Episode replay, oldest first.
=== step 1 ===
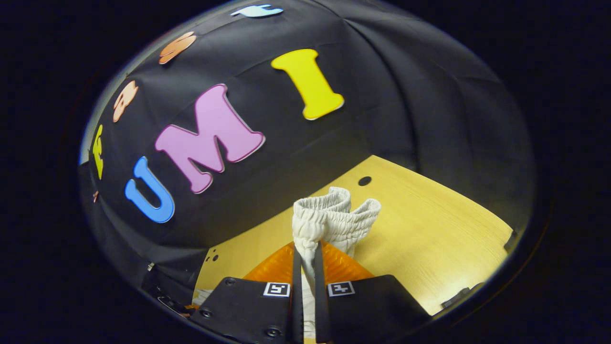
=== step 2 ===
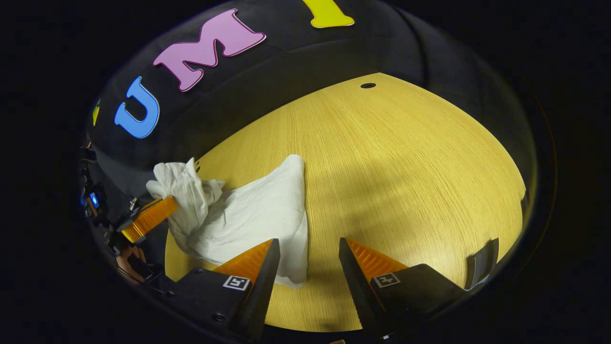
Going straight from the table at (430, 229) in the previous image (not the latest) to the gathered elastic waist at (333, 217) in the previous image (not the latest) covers 10.4 inches.
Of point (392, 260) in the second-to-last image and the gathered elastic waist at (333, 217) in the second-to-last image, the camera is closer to the gathered elastic waist at (333, 217) in the second-to-last image.
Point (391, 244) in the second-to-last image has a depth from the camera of 10.1 inches.
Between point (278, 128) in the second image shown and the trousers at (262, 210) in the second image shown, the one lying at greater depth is point (278, 128) in the second image shown.
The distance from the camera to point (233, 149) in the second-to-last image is 18.4 inches.
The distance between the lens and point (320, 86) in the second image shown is 19.2 inches.
